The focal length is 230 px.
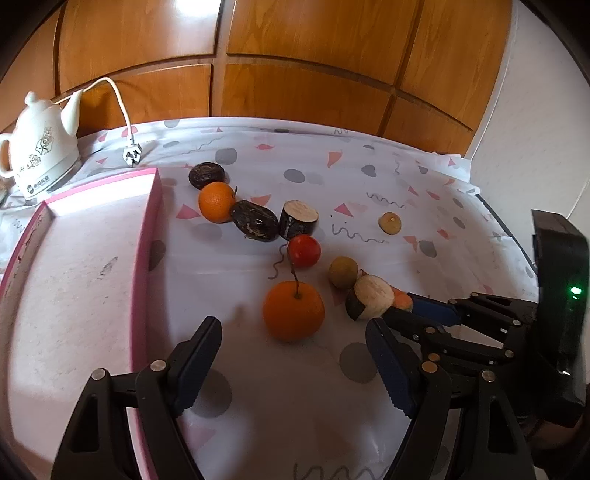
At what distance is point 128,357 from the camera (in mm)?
109

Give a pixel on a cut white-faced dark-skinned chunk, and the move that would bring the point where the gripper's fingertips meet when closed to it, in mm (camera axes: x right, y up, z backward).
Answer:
[368, 297], offset (57, 5, -31)

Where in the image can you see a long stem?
(295,280)

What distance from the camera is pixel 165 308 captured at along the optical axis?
0.141 metres

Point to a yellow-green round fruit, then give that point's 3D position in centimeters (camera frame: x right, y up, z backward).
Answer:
(342, 272), at (4.0, -1.2, -18.1)

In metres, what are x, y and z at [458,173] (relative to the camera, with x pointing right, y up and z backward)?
(0.465, 0.236, -0.480)

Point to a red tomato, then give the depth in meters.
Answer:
[303, 250], 0.185 meters

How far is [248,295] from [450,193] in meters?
0.502

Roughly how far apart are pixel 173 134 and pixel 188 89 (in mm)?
98

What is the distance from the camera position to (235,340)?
14.0 centimetres

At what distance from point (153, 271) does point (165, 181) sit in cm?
13.8

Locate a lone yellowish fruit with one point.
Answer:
(389, 222)

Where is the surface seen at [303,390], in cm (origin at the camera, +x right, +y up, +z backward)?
(0.7, -8.4, -12.6)

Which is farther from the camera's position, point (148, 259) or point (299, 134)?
point (299, 134)

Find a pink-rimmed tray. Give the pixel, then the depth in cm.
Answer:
(151, 222), 17.5 cm

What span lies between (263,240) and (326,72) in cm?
39.6

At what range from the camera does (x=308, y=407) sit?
0.388 feet

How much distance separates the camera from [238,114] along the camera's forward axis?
0.380 meters

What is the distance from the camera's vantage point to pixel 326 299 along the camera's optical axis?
0.178 m

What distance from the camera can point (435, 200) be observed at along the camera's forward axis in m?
0.363

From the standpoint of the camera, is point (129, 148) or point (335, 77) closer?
point (129, 148)

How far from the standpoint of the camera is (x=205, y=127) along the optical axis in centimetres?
35.5

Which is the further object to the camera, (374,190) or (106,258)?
(374,190)
